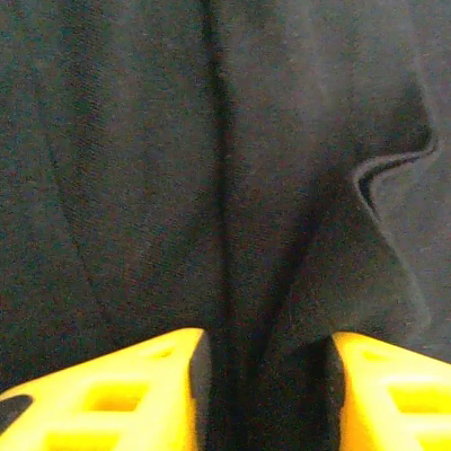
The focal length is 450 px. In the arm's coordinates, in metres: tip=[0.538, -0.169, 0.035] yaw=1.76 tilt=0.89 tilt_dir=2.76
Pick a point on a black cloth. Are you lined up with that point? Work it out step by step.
Black cloth: pixel (274, 133)
Going straight down, the gripper lands at: (267, 352)
Gap right in the image ≈ 0.004 m
Gap up in the image ≈ 0.052 m
Image right, in the arm's axes = (cos(yaw), sin(yaw)) = (cos(1.76), sin(1.76)) = (-0.188, 0.982)
Image up, in the arm's axes = (-sin(yaw), cos(yaw)) = (-0.982, -0.188)
Move = gap right × image right + gap up × image up = 0.004 × (-0.188, 0.982) + 0.052 × (-0.982, -0.188) = (-0.052, -0.006) m
Target = tip + move = (0.538, -0.169) + (-0.052, -0.006) = (0.486, -0.175) m
Distance to move = √((-0.052)² + (-0.006)²) = 0.052 m
Lined up (within 0.02 m)? 0.052 ≥ 0.02, so no
